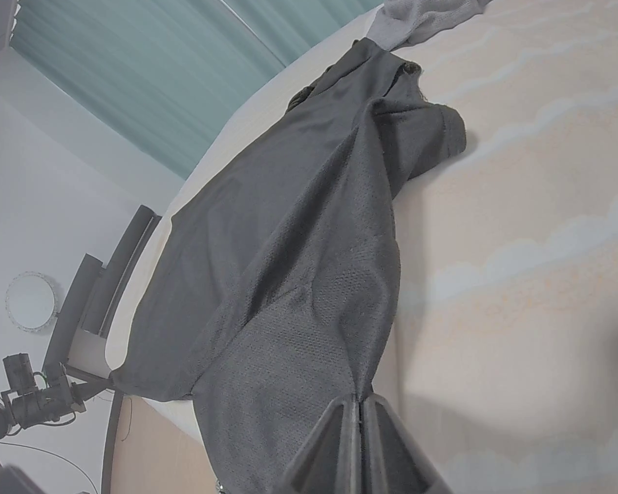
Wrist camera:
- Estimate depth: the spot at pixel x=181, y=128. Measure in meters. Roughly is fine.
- Its depth is about 2.11 m.
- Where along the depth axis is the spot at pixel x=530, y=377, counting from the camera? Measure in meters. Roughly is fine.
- 0.06 m.
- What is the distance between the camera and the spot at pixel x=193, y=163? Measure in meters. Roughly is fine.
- About 2.47 m.
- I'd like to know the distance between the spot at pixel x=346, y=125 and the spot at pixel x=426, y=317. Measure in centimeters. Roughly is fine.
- My estimate is 20 cm.
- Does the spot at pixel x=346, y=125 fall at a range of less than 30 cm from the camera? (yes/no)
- Yes.
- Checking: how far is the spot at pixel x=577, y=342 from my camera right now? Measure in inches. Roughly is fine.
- Its depth is about 2 in.
